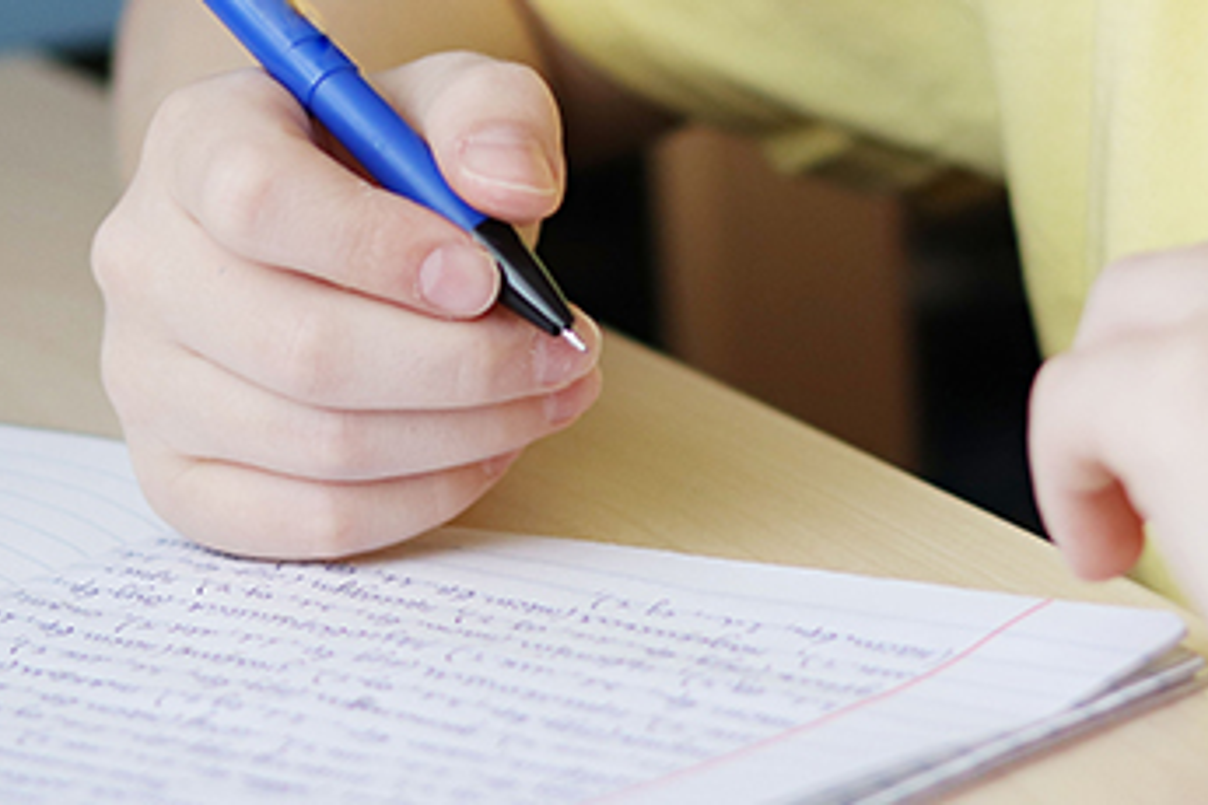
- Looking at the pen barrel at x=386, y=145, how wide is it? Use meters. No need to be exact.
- 0.01m.
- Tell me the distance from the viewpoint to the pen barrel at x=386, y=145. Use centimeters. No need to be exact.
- 49cm.
